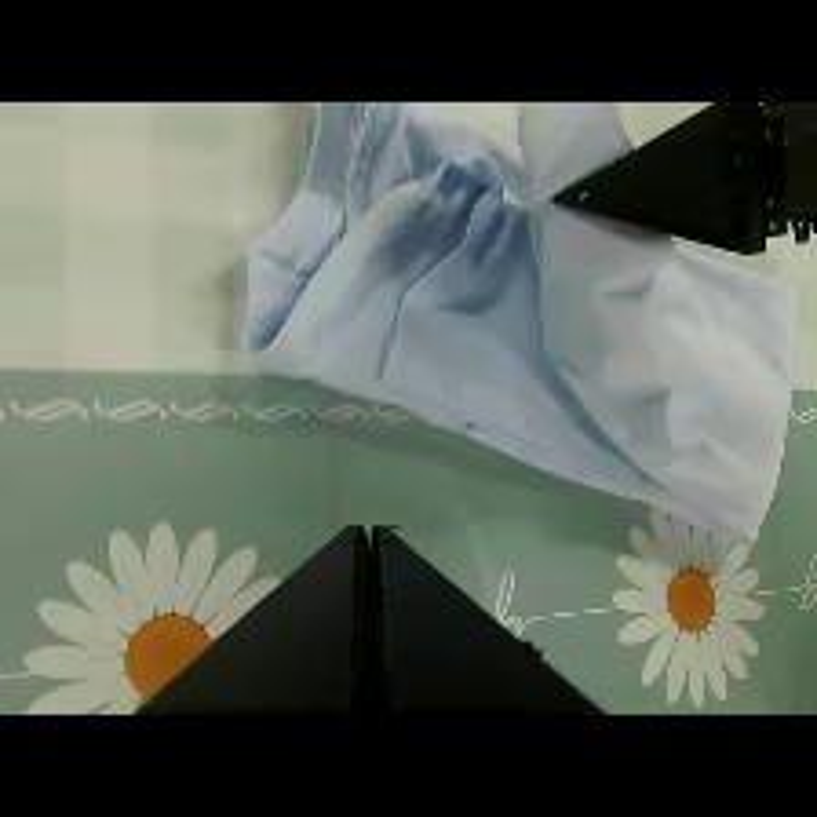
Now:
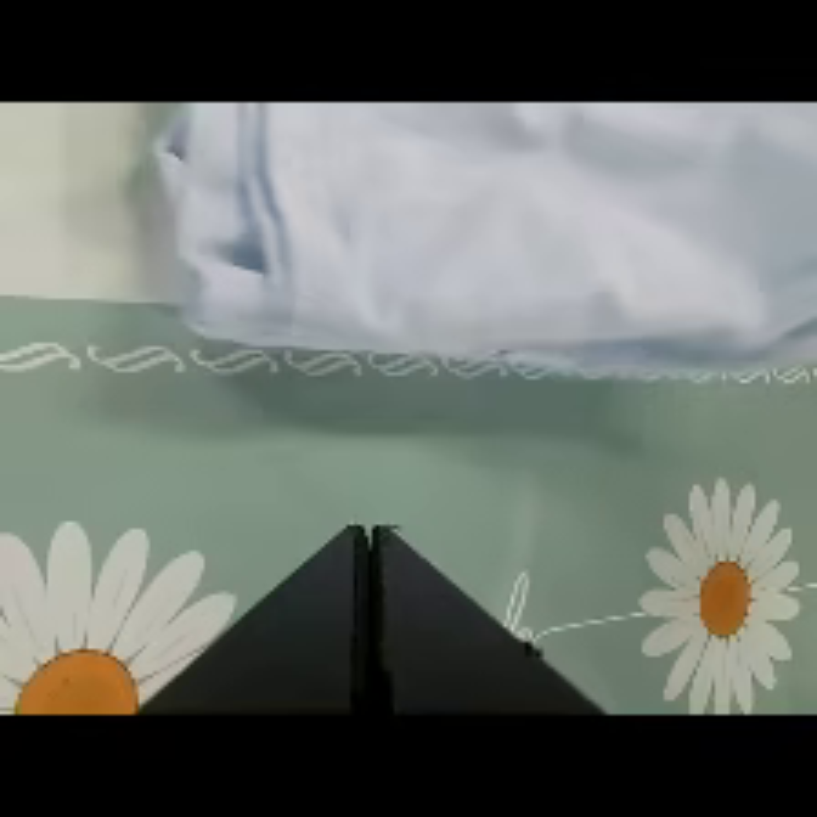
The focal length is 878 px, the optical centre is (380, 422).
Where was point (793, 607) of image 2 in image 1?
[757, 609]
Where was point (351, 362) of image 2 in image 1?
[361, 411]
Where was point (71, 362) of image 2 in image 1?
[160, 414]
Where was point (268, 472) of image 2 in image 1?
[302, 490]
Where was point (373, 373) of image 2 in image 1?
[378, 420]
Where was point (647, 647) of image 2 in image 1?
[622, 637]
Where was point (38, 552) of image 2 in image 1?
[140, 543]
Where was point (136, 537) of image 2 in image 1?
[208, 535]
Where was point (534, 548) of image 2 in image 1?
[516, 552]
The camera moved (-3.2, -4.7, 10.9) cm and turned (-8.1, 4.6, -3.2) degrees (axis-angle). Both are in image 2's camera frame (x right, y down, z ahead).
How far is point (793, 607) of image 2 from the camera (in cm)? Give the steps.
Match in image 1: (757, 609)
Lens distortion: small
With the camera's turn undone = (757, 609) rotated by (8.1, -4.6, 3.2) degrees = (662, 496)
Parallax in x = 662 − 793 = -131 px
Pixels from centre = 662 − 380 = 282 px
Depth = (focal length × move right − pixels from centre × move ahead) ÷ parallax = (878 × (-3.2) − 282 × 10.9) ÷ (-131) = (-2809.6 − 3073.8) ÷ (-131) = -5883.4 ÷ (-131) = 44.9 cm
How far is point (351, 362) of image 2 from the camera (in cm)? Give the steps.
Match in image 1: (361, 411)
Lens distortion: small
With the camera's turn undone = (361, 411) rotated by (8.1, -4.6, 3.2) degrees = (294, 282)
Parallax in y = 282 − 362 = -80 px
Pixels from centre = 282 − 422 = -140 px
Depth = (focal length × move down − pixels from centre × move ahead) ÷ parallax = (878 × (-4.7) − (-140) × 10.9) ÷ (-80) = (-4126.6 − (-1526)) ÷ (-80) = -2600.6 ÷ (-80) = 32.5 cm
